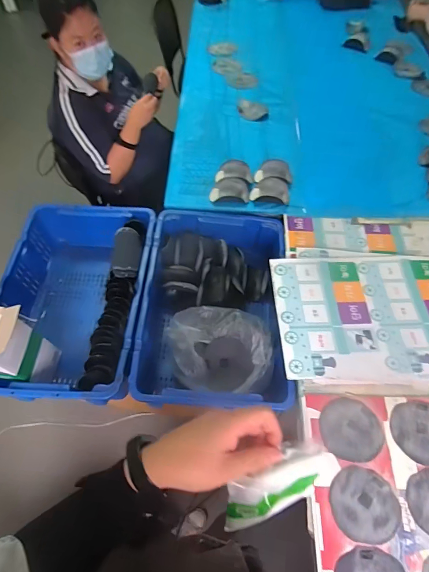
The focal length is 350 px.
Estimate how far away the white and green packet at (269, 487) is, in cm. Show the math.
Endpoints: (225, 517), (326, 453)
True size ~ 13.8 cm
Apparent size = sqrt((326 - 225)**2 + (517 - 453)**2) = 120 px
Distance = focal length * true size / apparent size = 350 * 13.8 / 120 = 40.2 cm
